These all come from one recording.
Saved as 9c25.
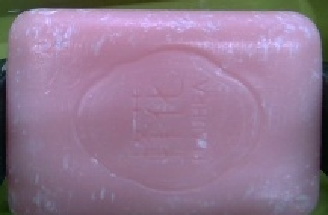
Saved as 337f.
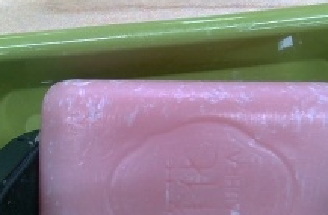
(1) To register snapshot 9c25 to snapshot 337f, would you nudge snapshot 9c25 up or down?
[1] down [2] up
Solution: [1] down
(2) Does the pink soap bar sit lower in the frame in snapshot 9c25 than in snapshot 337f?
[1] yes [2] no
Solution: [2] no
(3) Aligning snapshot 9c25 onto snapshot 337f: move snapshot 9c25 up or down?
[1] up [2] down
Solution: [2] down
